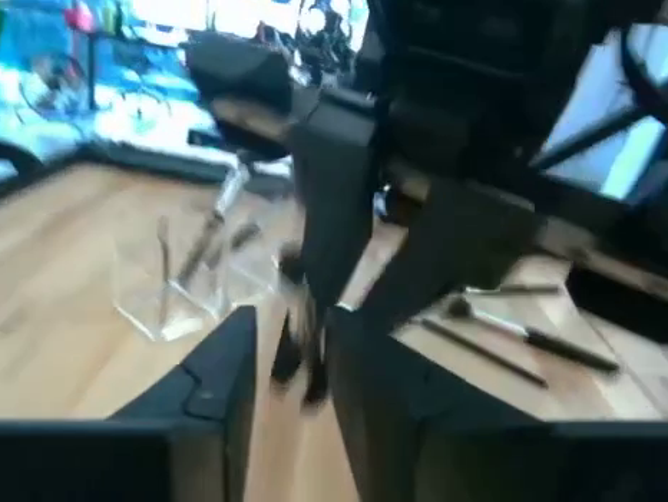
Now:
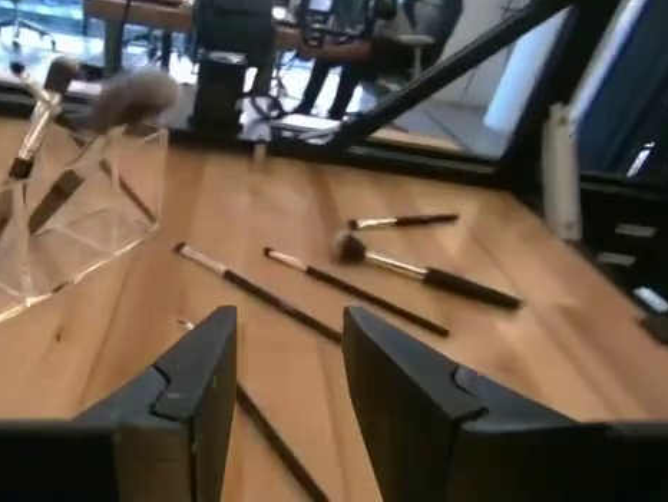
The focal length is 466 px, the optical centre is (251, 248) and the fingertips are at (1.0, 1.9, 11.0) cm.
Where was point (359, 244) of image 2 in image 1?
[466, 304]
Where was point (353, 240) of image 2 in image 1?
[461, 300]
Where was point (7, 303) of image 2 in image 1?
[201, 314]
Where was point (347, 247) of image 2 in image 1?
[456, 305]
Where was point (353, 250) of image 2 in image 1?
[460, 308]
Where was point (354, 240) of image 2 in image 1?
[463, 300]
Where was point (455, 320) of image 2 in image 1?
[555, 375]
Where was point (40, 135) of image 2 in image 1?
[233, 197]
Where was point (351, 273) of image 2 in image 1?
[461, 327]
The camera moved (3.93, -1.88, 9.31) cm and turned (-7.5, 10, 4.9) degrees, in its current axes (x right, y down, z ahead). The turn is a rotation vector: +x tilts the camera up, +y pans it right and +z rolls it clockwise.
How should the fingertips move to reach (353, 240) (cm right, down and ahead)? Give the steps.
Match in image 1: (461, 300)
Lens distortion: small, but there's too little parallax to triangulate reliably
Depth ≈ 36.1 cm
Right of the camera = (x - centre x) * depth / focal length = (353 - 251) * 36.1 / 466 = 7.9 cm
Down from the camera = (y - centre y) * depth / focal length = (240 - 248) * 36.1 / 466 = -0.6 cm
Offset = (right, down, depth) - fingertips = (7.9, -0.6, 36.1) - (1.0, 1.9, 11.0) = (6.9, -2.5, 25.1) cm
Between the fingers? no
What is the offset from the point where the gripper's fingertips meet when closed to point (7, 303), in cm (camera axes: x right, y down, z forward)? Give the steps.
Match in image 1: (201, 314)
Lens distortion: small
With the camera's turn undone = (201, 314) rotated by (7.5, -10, -4.9) degrees = (121, 261)
Disparity in x = 121 - 7 = 114 px
Pixels from centre = 121 - 251 = -130 px
Depth = (focal length * move right - pixels from centre * move ahead) / disparity = (466 * 3.93 - (-130) * 9.31) / 114 = (1831.38 - (-1210.3)) / 114 = 3041.68 / 114 = 26.7 cm
Right of the camera = (x - centre x) * depth / focal length = (7 - 251) * 26.7 / 466 = -14.0 cm
Down from the camera = (y - centre y) * depth / focal length = (303 - 248) * 26.7 / 466 = 3.2 cm
Offset = (right, down, depth) - fingertips = (-14.0, 3.2, 26.7) - (1.0, 1.9, 11.0) = (-15.0, 1.3, 15.7) cm
Between the fingers? no
